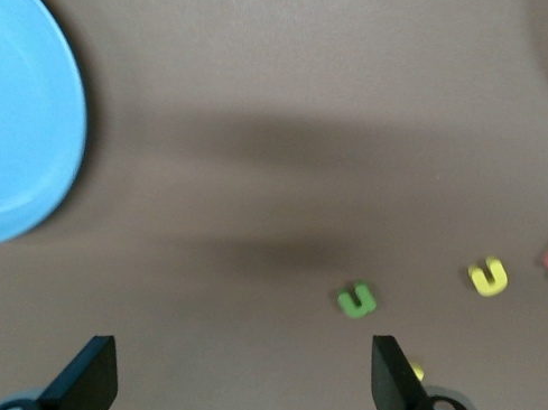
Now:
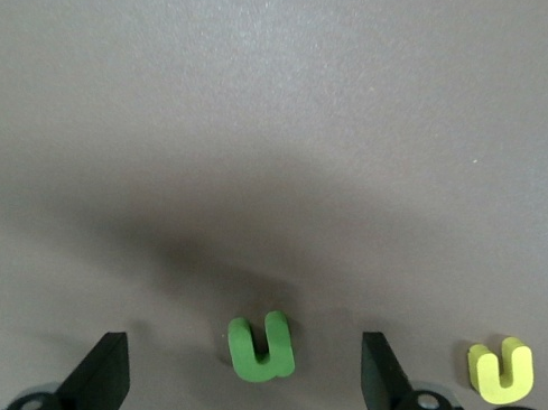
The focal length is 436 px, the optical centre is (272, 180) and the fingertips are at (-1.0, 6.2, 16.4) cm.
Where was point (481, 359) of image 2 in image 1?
[473, 273]
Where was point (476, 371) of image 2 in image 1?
[473, 280]
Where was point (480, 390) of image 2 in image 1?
[477, 289]
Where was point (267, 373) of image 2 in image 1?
[362, 311]
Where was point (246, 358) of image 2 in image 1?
[349, 307]
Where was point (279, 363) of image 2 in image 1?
[367, 305]
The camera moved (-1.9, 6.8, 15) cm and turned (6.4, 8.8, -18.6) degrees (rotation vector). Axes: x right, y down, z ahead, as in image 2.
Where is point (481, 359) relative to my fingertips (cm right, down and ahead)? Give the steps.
Same point in image 1: (473, 273)
Lens distortion: small
Corrected for the turn = (473, 273) rotated by (-6.4, -8.8, 18.6) degrees = (357, 367)
Shift in x = 357 − 481 = -124 px
Pixels from centre = 357 − 272 = 85 px
Depth = (focal length × move right − pixels from centre × move ahead) / shift = (436 × (-1.9) − 85 × 15) / (-124) = (-828.4 − 1275) / (-124) = -2103.4 / (-124) = 17.0 cm
Right of the camera = (x − centre x) × depth / focal length = (481 − 272) × 17.0 / 436 = 8.1 cm
Down from the camera = (y − centre y) × depth / focal length = (359 − 180) × 17.0 / 436 = 7.0 cm
Offset = (right, down, depth) − fingertips = (8.1, 7.0, 17.0) − (-1.0, 6.2, 16.4) = (9.1, 0.8, 0.6) cm
Would the fingertips close on that exact spot? no
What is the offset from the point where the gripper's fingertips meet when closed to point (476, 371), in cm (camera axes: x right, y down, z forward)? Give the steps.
Same point in image 1: (473, 280)
Lens distortion: small
Corrected for the turn = (473, 280) rotated by (-6.4, -8.8, 18.6) degrees = (355, 374)
Shift in x = 355 − 476 = -121 px
Pixels from centre = 355 − 272 = 83 px
Depth = (focal length × move right − pixels from centre × move ahead) / shift = (436 × (-1.9) − 83 × 15) / (-121) = (-828.4 − 1245) / (-121) = -2073.4 / (-121) = 17.1 cm
Right of the camera = (x − centre x) × depth / focal length = (476 − 272) × 17.1 / 436 = 8.0 cm
Down from the camera = (y − centre y) × depth / focal length = (371 − 180) × 17.1 / 436 = 7.5 cm
Offset = (right, down, depth) − fingertips = (8.0, 7.5, 17.1) − (-1.0, 6.2, 16.4) = (9.0, 1.3, 0.7) cm
Would the fingertips close on that exact spot? no
